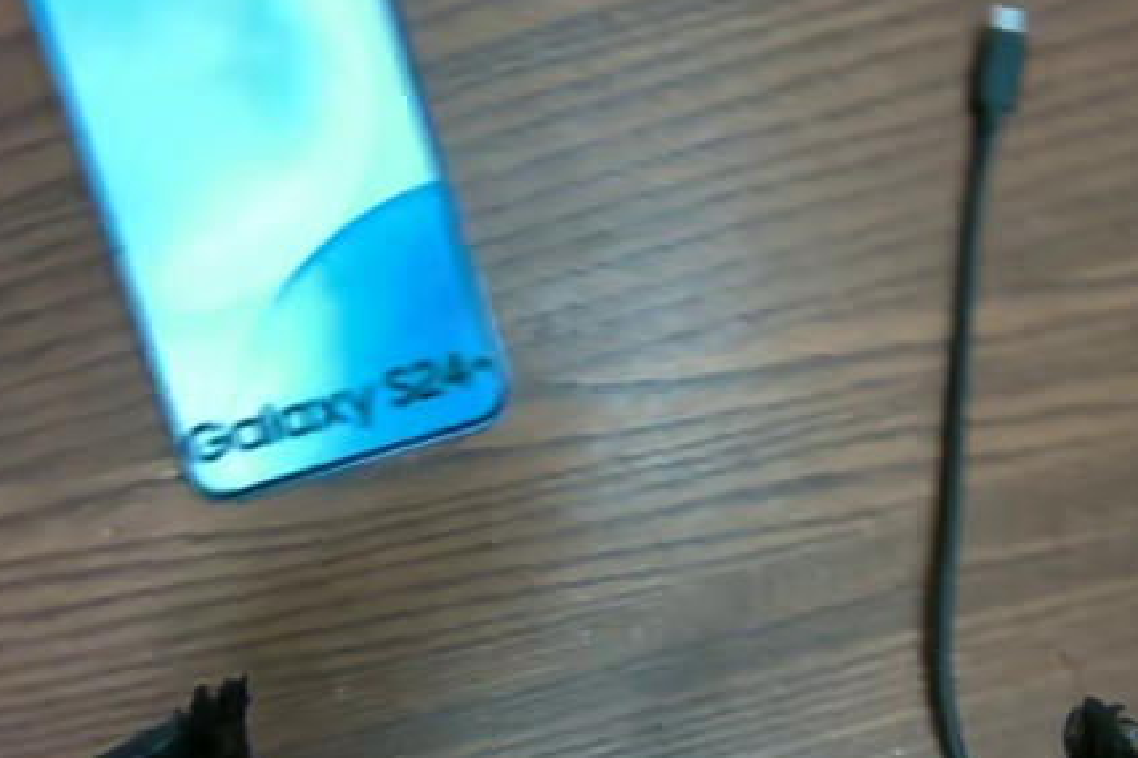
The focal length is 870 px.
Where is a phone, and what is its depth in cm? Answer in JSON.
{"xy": [267, 208], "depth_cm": 19.5}
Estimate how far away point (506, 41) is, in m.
0.211
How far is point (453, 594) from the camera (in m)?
0.212
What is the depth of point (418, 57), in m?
0.208
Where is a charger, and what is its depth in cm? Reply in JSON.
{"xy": [955, 501], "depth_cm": 23.2}
